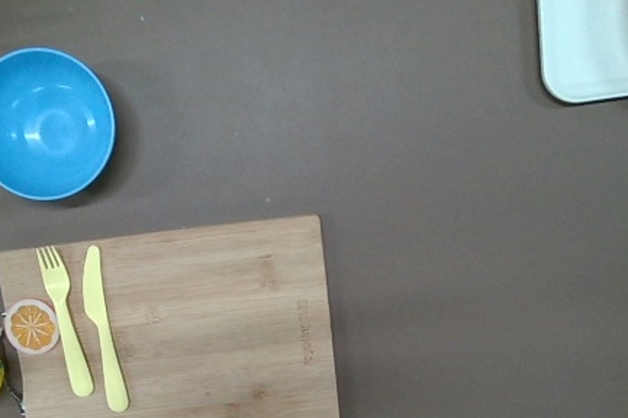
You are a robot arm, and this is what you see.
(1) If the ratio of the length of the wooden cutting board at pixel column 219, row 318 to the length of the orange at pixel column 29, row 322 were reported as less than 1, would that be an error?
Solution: yes
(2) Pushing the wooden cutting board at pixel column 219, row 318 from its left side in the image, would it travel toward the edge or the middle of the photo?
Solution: the middle
